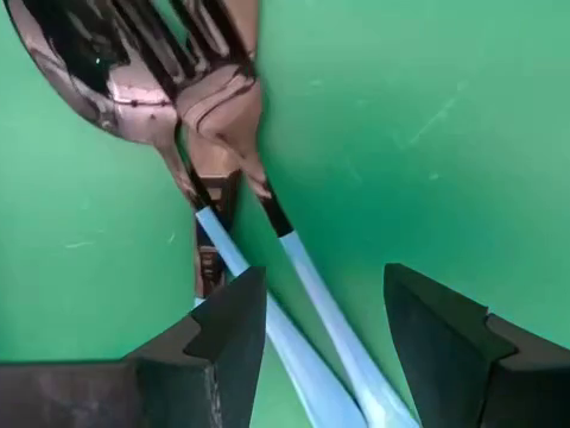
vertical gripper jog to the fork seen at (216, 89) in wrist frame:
Up by 53 millimeters
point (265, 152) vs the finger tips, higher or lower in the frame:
Higher
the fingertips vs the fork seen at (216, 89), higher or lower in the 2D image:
Lower
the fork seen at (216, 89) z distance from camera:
99 millimeters
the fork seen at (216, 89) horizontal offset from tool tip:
Left by 29 millimeters
